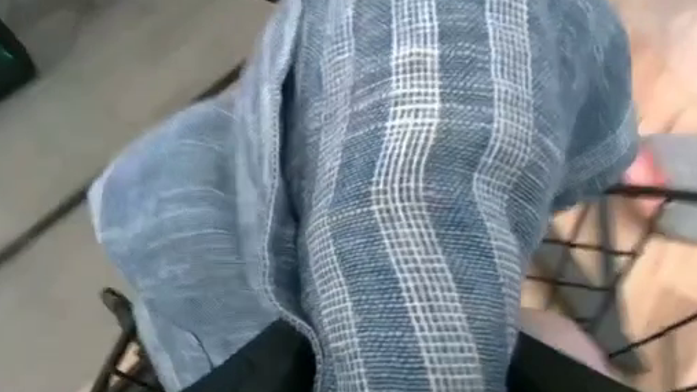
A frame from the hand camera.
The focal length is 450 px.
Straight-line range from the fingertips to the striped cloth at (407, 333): 3.9 cm.
